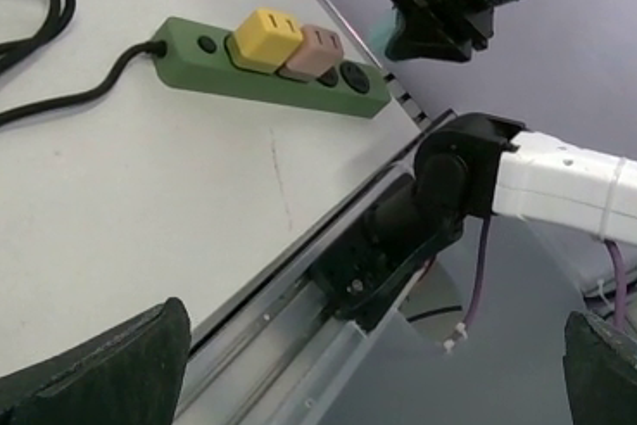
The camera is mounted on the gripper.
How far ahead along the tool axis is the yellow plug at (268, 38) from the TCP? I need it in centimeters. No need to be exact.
36 centimeters
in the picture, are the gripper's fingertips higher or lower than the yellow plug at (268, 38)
lower
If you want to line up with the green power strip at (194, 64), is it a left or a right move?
left
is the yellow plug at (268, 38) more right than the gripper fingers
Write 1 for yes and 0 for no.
0
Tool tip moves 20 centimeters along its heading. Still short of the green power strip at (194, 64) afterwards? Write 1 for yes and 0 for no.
1
